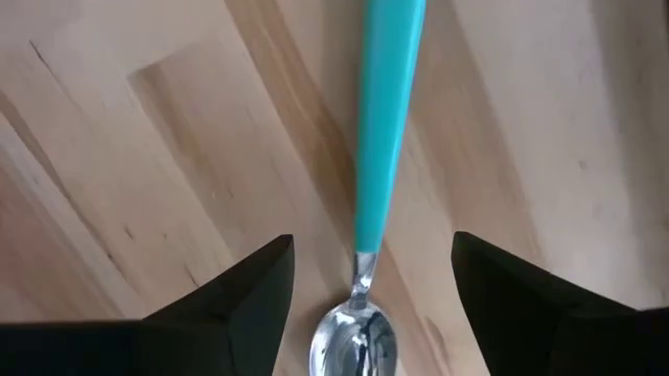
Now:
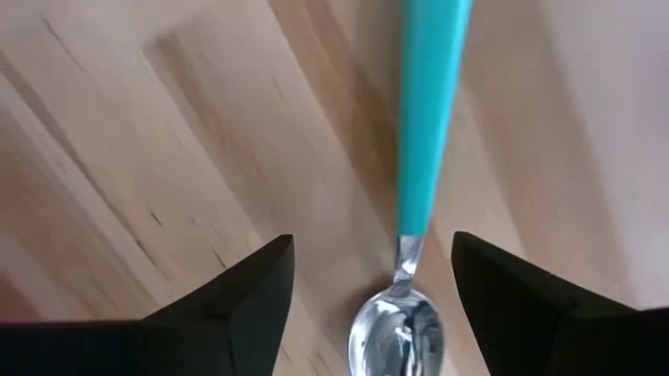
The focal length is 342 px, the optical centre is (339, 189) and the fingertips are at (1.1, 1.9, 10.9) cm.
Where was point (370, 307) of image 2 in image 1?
[330, 319]
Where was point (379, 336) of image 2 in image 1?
[338, 344]
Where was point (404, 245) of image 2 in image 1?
[361, 262]
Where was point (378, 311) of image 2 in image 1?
[337, 322]
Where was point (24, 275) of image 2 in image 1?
out of view
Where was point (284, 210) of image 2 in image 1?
[254, 227]
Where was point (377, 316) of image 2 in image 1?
[336, 327]
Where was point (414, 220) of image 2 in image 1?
[369, 239]
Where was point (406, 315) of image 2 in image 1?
[361, 326]
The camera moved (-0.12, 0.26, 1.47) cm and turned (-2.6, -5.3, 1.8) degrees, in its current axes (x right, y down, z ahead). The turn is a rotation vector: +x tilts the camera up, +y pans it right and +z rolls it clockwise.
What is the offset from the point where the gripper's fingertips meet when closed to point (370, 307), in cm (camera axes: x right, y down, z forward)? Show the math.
Match in image 1: (330, 319)
Lens distortion: small
With the camera's turn undone = (330, 319) rotated by (2.6, 5.3, -1.8) degrees = (365, 302)
Disparity in x = 365 - 370 = -5 px, too small to triangulate
Depth by eye ≈ 13.2 cm
Right of the camera = (x - centre x) × depth / focal length = (370 - 339) × 13.2 / 342 = 1.2 cm
Down from the camera = (y - centre y) × depth / focal length = (307 - 189) × 13.2 / 342 = 4.6 cm
From the fingertips = (right, down, depth) - fingertips = (1.2, 4.6, 13.2) - (1.1, 1.9, 10.9) = (0.1, 2.7, 2.3) cm
Would closing now pinch that exact spot? no
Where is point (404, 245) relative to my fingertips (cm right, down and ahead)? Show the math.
Match in image 1: (361, 262)
Lens distortion: small
With the camera's turn undone = (361, 262) rotated by (2.6, 5.3, -1.8) degrees = (395, 245)
Disparity in x = 395 - 404 = -9 px, too small to triangulate
Depth by eye ≈ 12.0 cm
Right of the camera = (x - centre x) × depth / focal length = (404 - 339) × 12.0 / 342 = 2.3 cm
Down from the camera = (y - centre y) × depth / focal length = (245 - 189) × 12.0 / 342 = 2.0 cm
From the fingertips = (right, down, depth) - fingertips = (2.3, 2.0, 12.0) - (1.1, 1.9, 10.9) = (1.2, 0.1, 1.1) cm
Would closing now pinch that exact spot? maybe
